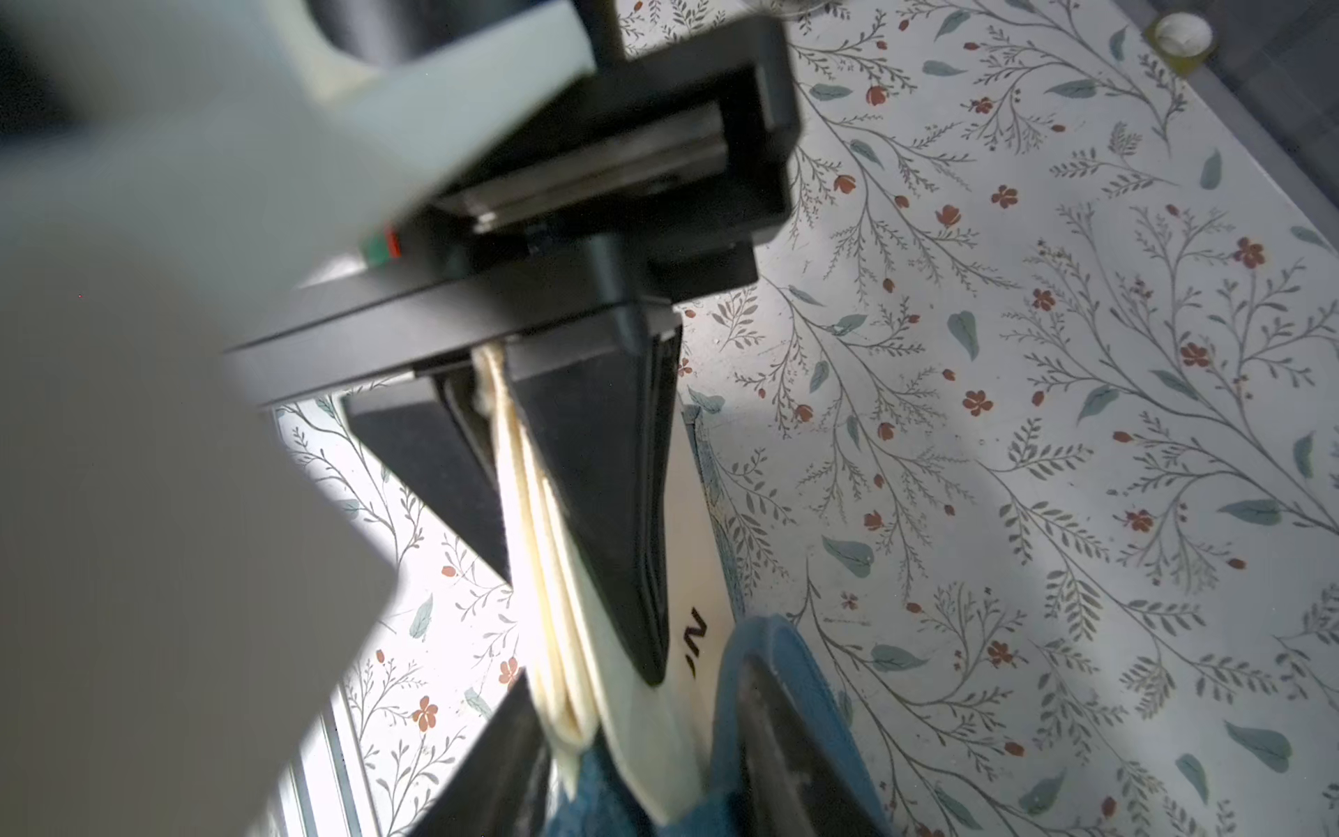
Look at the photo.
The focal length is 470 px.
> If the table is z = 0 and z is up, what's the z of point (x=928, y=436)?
Relative to the table, the height of point (x=928, y=436) is 0 centimetres.
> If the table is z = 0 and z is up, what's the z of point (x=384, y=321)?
Point (x=384, y=321) is 27 centimetres above the table.
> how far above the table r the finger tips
The tool tip's height over the table is 22 centimetres.
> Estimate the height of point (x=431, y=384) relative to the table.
Point (x=431, y=384) is 26 centimetres above the table.
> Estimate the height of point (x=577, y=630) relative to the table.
Measured up from the table, point (x=577, y=630) is at 25 centimetres.
